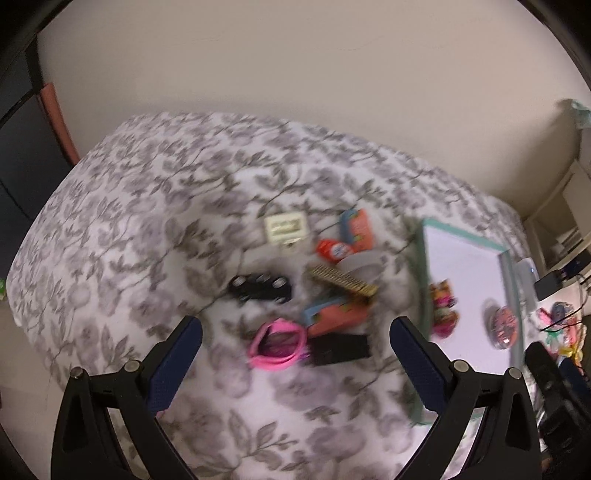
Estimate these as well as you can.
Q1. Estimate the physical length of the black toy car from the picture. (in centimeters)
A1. 7.1 cm

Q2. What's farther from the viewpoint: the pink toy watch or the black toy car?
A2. The black toy car

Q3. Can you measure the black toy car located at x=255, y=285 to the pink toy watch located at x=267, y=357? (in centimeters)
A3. 7.7 cm

